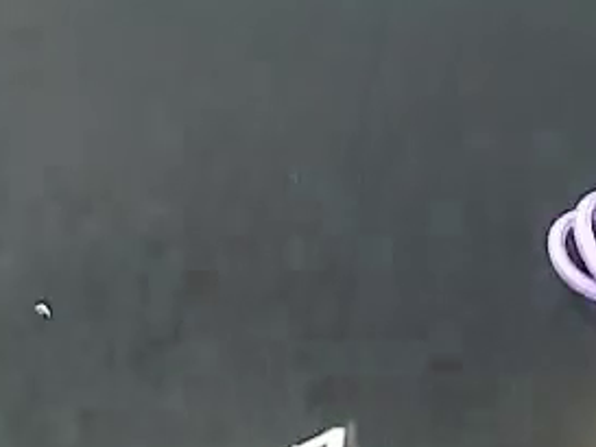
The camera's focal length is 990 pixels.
Range to the spot at pixel 68,254? Answer in cm. Answer: 34.8 cm or so.
Depth estimate for the spot at pixel 25,419, please. Answer in cm. Answer: 31.8 cm from the camera.
Would you say the spot at pixel 278,352 or the spot at pixel 542,29 is farther from the camera? Answer: The spot at pixel 542,29 is more distant.
camera to the spot at pixel 125,273 distance pls
Answer in cm. Answer: Looks like 34.0 cm.
